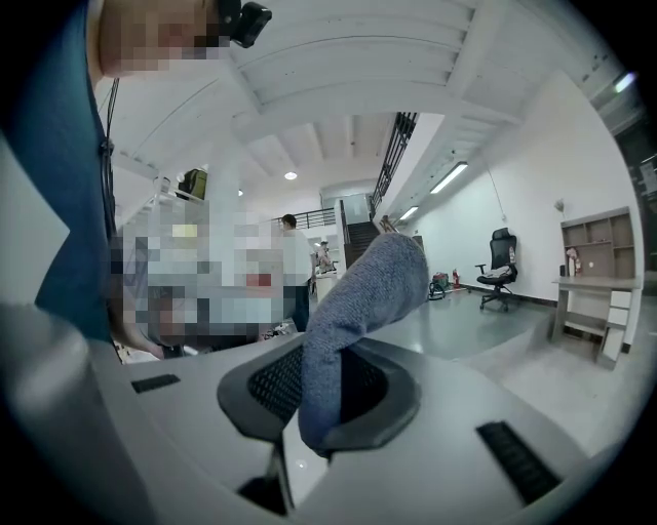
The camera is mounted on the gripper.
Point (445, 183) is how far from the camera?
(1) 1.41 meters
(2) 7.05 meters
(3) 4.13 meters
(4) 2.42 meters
(4) 2.42 meters
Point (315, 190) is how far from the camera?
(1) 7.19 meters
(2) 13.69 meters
(1) 7.19 meters
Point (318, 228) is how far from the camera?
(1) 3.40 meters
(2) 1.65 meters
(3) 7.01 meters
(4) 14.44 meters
(3) 7.01 meters
